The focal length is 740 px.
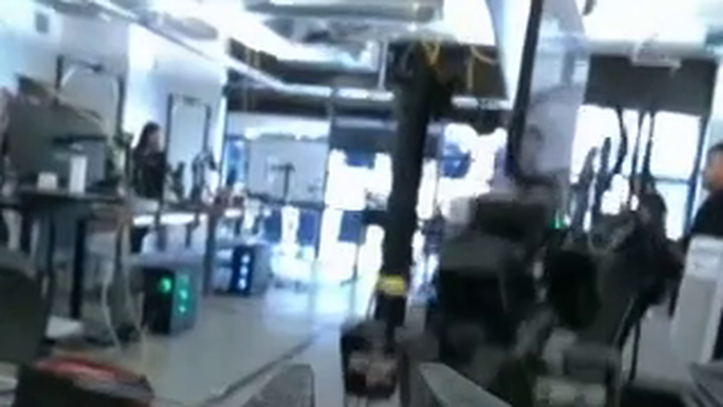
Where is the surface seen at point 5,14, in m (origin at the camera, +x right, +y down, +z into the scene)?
(-2.614, -1.381, 5.365)

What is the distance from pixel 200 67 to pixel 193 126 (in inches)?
17.22

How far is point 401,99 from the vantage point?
3.813 feet

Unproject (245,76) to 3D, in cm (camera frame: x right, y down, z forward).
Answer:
(-83.8, -89.5, 535.3)

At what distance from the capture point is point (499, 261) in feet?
1.602

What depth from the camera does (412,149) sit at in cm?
113.4

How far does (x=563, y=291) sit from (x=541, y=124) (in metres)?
0.488

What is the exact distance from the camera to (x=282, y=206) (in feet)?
17.162

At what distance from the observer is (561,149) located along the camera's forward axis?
1174mm

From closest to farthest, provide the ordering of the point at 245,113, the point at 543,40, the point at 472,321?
the point at 472,321 → the point at 543,40 → the point at 245,113

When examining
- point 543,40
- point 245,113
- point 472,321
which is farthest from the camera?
point 245,113

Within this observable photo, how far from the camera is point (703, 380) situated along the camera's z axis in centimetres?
120.4

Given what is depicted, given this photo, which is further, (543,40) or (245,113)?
(245,113)

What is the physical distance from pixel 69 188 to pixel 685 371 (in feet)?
10.967

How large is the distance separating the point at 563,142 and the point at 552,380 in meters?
0.761

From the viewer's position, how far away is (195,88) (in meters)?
5.362

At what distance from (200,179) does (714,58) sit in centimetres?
350.6

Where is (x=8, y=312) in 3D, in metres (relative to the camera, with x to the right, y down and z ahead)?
(-1.606, 0.488, 3.199)

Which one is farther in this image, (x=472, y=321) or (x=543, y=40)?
(x=543, y=40)

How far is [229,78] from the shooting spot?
17.624ft

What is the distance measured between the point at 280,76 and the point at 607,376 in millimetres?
5087

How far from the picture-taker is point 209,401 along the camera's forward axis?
10.868ft
